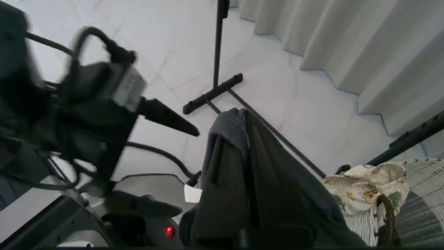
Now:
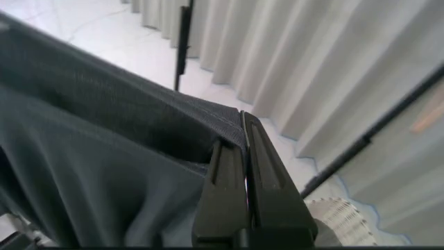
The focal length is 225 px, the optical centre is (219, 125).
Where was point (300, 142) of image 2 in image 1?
[363, 98]
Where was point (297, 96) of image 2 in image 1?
[363, 38]
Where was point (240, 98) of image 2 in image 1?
[287, 49]
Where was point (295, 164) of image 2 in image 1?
[357, 121]
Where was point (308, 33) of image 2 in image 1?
out of view
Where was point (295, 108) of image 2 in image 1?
[361, 54]
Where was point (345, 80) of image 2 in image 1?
out of view
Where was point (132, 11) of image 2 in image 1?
out of view
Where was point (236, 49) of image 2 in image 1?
out of view
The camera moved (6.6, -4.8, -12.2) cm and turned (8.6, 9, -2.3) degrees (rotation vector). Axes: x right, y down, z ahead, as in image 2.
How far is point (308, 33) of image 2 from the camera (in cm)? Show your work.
Match in image 1: out of view, so can't triangulate
Depth ≈ 115.9 cm
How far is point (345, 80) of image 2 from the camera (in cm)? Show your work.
Match in image 1: out of view, so can't triangulate
Depth ≈ 111.2 cm
